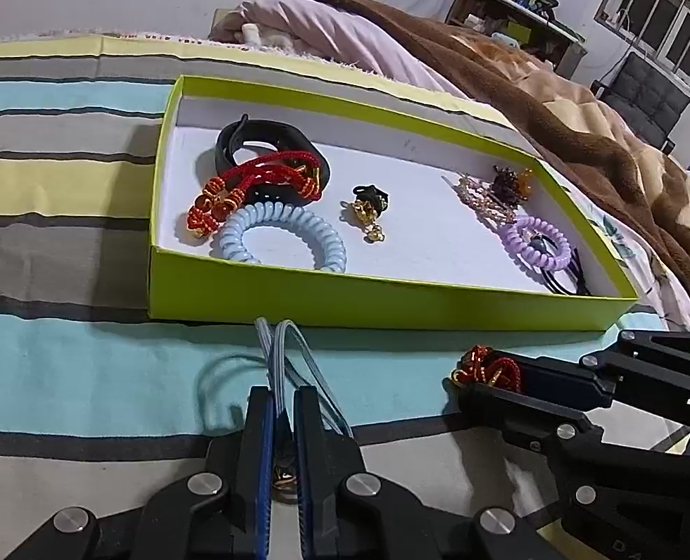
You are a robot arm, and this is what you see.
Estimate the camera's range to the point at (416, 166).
29.6cm
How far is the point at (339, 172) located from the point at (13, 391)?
20.6cm
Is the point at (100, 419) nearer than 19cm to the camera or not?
Yes
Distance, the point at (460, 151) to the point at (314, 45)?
40.1cm
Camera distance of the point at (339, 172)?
25.4cm
